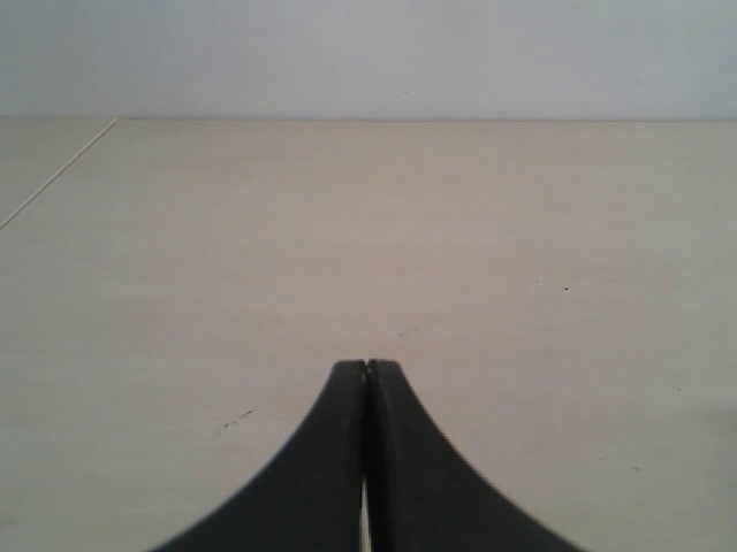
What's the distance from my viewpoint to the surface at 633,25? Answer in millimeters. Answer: Estimated at 602 mm.
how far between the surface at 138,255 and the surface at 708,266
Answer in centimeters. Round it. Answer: Roughly 45 cm in a straight line.
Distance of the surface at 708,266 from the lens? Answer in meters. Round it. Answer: 0.43 m, roughly.
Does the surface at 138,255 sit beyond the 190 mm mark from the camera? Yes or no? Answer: Yes
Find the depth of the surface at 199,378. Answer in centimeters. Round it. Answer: Approximately 36 cm.
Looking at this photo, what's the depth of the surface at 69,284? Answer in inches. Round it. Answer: Somewhere near 17 in.
